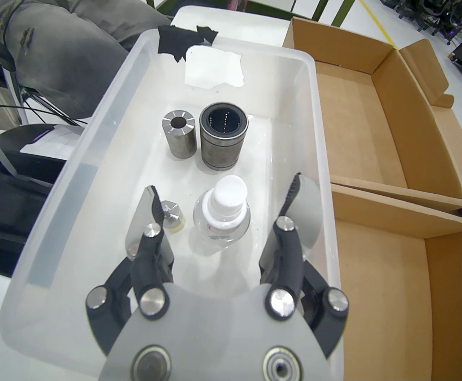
Question: how long is the thing, the white paper scrap at (210,66)
Answer in a sentence.
Answer: The real-world length of the white paper scrap at (210,66) comes to approximately 7.2 centimeters.

Question: What's the grasp width for the white paper scrap at (210,66)? Answer in a sentence.
Answer: For the white paper scrap at (210,66), the width is 4.6 centimeters.

Question: Distance of the white paper scrap at (210,66) from the lens? Answer in a sentence.
Answer: In camera coordinates, the white paper scrap at (210,66) has a depth of 21.5 centimeters.

